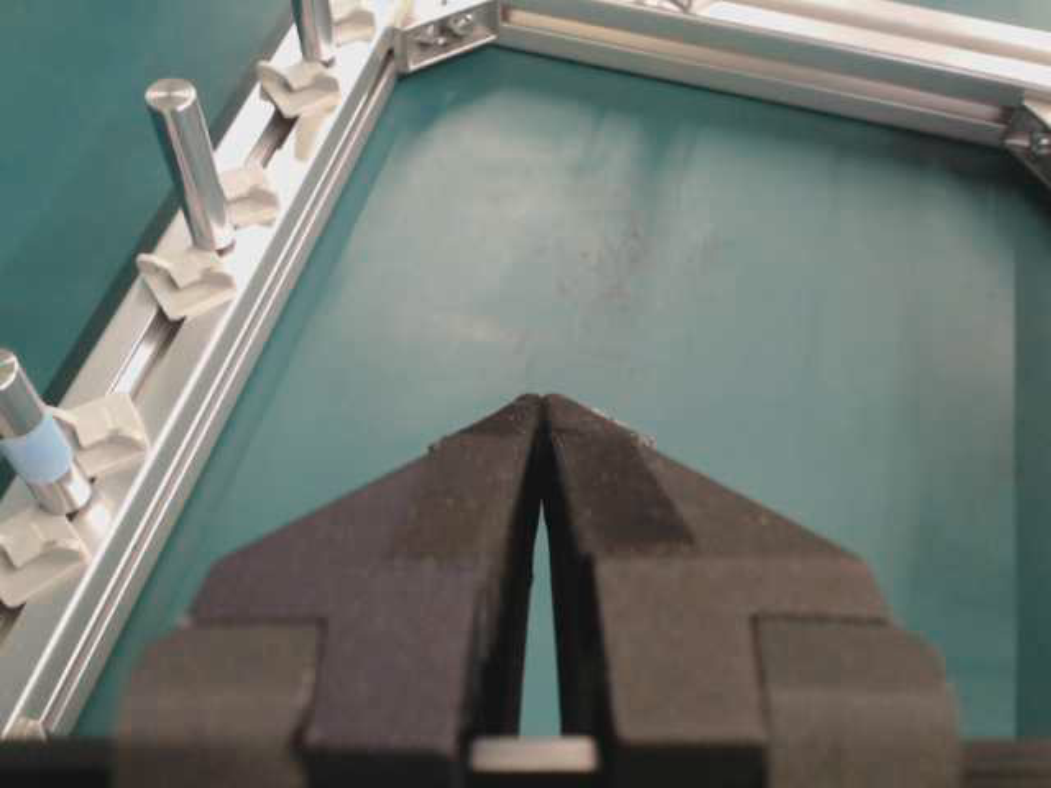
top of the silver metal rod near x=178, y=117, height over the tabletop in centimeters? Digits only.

7.8

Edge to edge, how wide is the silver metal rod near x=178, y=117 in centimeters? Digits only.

1.1

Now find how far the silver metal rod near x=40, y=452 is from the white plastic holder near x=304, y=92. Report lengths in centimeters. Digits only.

14.3

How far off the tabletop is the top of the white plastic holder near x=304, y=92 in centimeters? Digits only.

3.5

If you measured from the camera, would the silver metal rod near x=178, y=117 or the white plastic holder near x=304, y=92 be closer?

silver metal rod

